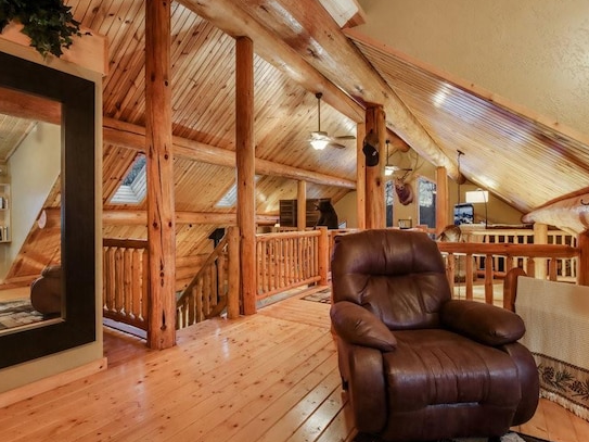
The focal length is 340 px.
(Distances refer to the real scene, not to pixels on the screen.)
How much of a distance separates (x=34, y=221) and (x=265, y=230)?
623cm

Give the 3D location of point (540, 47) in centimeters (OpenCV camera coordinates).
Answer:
(120, -84, 170)

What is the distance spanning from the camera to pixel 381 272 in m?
2.32

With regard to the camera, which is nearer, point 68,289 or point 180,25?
point 68,289

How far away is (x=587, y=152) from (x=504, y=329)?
38.1 inches

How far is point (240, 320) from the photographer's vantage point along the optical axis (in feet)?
11.6

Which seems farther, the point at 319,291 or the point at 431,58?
the point at 319,291

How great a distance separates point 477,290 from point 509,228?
8.02 feet

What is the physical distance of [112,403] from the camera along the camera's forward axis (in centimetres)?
194

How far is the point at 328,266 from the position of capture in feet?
18.2

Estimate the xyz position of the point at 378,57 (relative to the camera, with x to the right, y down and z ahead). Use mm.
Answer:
(758, -1496, 3136)

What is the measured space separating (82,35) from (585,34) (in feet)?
9.20

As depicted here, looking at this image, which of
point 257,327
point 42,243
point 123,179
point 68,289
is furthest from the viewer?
point 123,179

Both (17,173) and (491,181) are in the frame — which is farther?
(491,181)

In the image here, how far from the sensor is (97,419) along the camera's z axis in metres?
1.77

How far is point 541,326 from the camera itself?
2153mm

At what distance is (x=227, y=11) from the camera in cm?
298

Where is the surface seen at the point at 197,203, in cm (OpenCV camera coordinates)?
(-209, -37, 723)

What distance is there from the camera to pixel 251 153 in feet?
12.2

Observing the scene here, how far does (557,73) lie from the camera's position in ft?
5.49

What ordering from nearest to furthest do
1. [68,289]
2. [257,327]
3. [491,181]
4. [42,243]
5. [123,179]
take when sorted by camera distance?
[68,289], [257,327], [42,243], [123,179], [491,181]

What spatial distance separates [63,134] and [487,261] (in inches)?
130

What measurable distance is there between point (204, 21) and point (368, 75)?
6.77 feet
